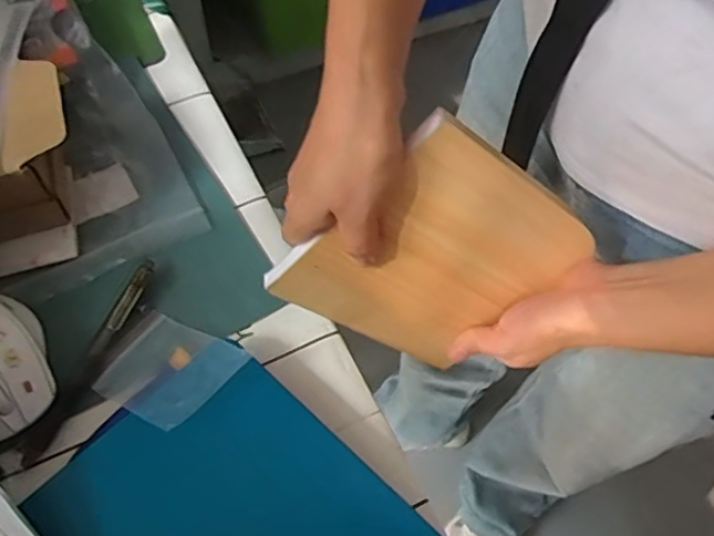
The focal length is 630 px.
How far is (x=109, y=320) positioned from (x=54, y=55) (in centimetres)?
23.4

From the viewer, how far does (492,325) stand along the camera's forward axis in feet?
1.362

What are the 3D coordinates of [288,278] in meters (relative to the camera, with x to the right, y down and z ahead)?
(-0.040, 0.006, 0.364)

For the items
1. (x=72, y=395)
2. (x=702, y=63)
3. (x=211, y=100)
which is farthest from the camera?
(x=211, y=100)

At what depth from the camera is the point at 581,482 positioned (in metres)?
0.607

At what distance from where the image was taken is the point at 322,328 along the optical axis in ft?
1.288

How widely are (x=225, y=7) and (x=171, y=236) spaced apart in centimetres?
112.5

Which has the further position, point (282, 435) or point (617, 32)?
point (282, 435)

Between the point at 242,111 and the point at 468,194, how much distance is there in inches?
48.34

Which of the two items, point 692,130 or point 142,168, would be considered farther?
point 142,168

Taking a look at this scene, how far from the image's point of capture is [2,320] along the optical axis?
1.162 ft

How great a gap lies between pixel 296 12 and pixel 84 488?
1405 millimetres

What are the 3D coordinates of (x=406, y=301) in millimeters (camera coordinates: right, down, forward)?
(31, 21, 392)

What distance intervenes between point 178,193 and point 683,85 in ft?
1.042

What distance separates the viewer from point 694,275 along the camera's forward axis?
0.319 meters

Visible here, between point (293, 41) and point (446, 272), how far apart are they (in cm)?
131.7

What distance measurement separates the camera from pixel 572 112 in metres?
0.331

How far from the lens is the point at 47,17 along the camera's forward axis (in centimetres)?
49.5

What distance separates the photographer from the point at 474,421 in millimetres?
1068

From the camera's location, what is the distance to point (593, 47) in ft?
0.997

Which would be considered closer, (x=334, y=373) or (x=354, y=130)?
(x=354, y=130)

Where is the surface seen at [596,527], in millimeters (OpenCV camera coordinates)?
(394, 427, 1037)

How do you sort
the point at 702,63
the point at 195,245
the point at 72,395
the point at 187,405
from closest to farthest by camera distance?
1. the point at 702,63
2. the point at 187,405
3. the point at 72,395
4. the point at 195,245
